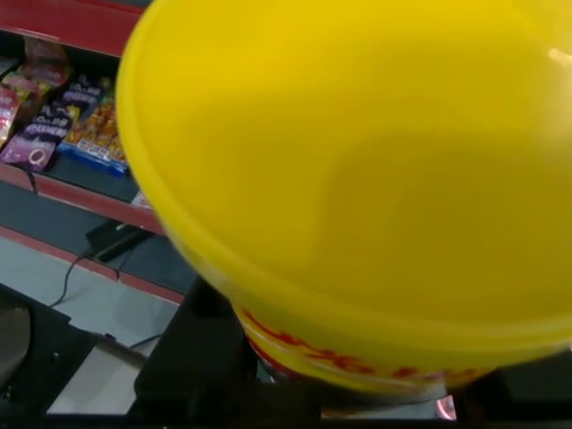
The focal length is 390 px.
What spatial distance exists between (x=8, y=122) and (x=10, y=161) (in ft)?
0.304

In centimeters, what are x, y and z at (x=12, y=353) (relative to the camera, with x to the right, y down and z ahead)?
(-21.7, 11.1, 32.4)

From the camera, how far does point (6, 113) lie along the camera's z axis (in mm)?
840

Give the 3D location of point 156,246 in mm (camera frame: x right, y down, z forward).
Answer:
(-381, 94, 1183)

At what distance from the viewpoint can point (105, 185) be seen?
0.754m

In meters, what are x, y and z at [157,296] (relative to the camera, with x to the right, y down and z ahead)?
(-0.375, 0.242, 1.175)

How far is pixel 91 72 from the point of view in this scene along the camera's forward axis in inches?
35.54

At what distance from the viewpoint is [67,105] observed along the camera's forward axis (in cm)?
85.6

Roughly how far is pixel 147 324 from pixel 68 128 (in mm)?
593

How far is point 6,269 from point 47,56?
2.271 feet

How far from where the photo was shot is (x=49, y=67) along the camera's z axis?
92.3 cm

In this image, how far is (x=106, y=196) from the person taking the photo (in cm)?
74.5

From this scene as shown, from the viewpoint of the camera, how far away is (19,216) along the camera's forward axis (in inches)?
49.05

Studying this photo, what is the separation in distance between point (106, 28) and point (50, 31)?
0.192ft

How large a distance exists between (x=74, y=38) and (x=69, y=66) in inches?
27.51

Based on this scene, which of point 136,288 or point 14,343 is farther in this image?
point 136,288

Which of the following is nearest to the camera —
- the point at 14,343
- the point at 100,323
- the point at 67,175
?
the point at 14,343

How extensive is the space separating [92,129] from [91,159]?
0.070 meters

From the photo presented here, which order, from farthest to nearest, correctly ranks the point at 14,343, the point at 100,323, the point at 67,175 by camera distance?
the point at 100,323 → the point at 67,175 → the point at 14,343

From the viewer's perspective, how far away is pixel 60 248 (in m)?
1.182

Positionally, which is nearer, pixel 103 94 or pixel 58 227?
pixel 103 94

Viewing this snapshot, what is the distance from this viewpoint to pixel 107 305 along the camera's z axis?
3.893 feet
